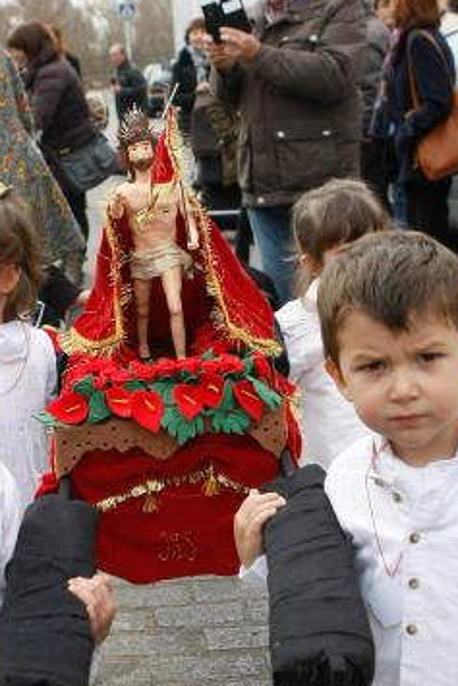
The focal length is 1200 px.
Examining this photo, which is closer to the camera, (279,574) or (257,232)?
(279,574)

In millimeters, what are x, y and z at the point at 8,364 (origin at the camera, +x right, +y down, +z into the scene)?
(-569, 55, 3069)

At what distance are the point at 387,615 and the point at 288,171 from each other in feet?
11.7

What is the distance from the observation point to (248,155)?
5547 mm

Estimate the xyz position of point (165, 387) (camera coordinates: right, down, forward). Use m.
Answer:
(-0.16, 0.11, 2.93)

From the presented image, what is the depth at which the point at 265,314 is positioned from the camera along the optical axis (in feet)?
10.9

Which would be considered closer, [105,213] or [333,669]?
[333,669]

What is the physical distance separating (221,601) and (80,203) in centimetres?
567

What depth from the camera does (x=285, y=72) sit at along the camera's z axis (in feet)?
17.0

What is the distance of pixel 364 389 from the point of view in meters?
2.03

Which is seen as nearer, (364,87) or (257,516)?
(257,516)

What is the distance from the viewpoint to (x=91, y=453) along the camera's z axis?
286 centimetres

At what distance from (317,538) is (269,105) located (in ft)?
12.0

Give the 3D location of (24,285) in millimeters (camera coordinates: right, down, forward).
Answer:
(-532, -151, 3094)

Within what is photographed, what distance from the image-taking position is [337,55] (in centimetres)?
525

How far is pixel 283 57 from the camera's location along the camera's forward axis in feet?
17.0

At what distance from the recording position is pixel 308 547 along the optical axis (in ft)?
6.58

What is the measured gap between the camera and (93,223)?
13.8 metres

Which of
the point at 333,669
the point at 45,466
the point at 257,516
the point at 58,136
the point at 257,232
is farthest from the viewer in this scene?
the point at 58,136

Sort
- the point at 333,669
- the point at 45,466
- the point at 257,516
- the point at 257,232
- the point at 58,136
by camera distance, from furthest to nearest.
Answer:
the point at 58,136
the point at 257,232
the point at 45,466
the point at 257,516
the point at 333,669

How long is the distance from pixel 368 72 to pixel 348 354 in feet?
24.5

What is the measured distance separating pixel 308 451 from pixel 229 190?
293 inches

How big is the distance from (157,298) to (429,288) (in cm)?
149
